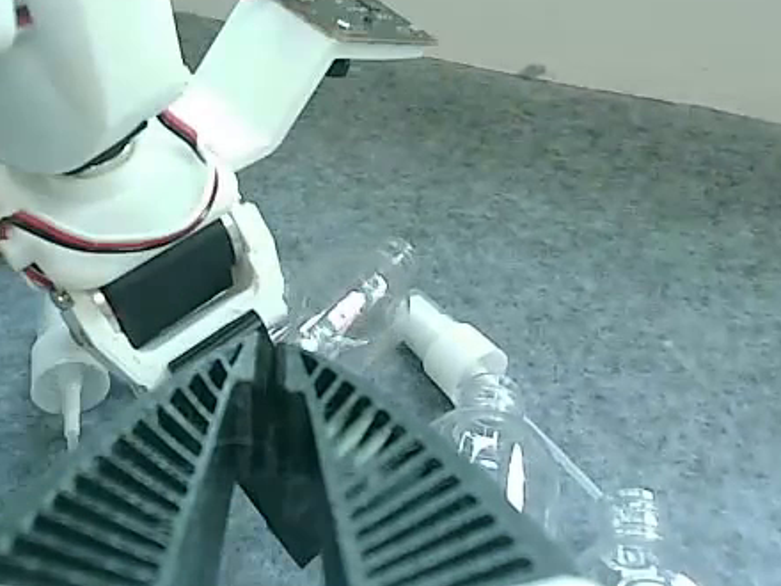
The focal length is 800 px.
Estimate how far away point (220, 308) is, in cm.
18.5
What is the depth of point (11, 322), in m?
0.277
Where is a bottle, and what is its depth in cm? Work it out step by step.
Location: (485, 427)
Endpoints: (458, 389), (559, 488)
Size in the image = sqrt((559 - 458)^2 + (488 - 389)^2) = 141 px
Actual size: about 3.9 cm
Depth = focal length * actual size / size in the image = 800 * 3.9 / 141 = 22.1 cm
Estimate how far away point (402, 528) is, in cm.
8.6
